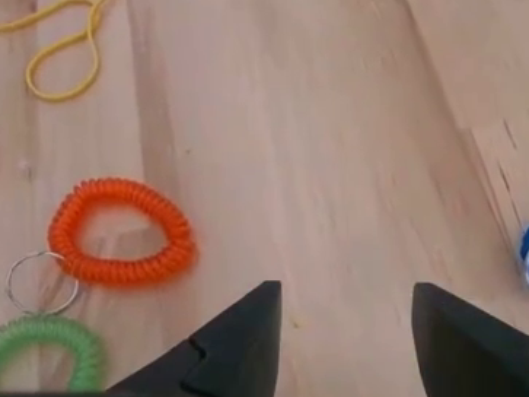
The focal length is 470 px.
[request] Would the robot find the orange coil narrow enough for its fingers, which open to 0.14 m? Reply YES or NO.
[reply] YES
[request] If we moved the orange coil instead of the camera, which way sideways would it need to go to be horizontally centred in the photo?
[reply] right
